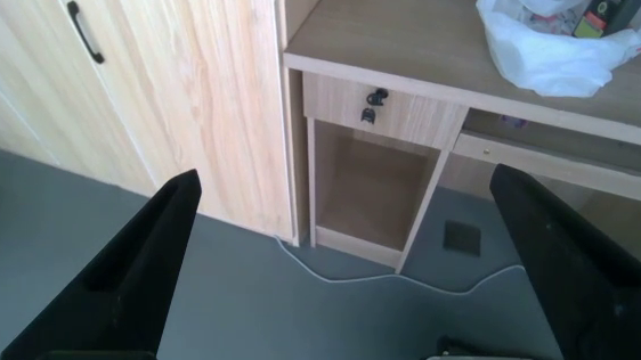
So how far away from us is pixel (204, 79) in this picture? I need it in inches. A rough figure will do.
The depth is 29 in.
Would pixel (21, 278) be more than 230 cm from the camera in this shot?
No
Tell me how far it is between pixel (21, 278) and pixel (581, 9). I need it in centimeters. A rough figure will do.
Around 149 cm.
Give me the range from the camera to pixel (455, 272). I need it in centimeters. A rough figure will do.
About 114 cm from the camera.
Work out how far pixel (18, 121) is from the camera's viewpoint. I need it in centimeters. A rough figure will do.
It's 109 cm away.
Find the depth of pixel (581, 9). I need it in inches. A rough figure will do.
About 28 in.
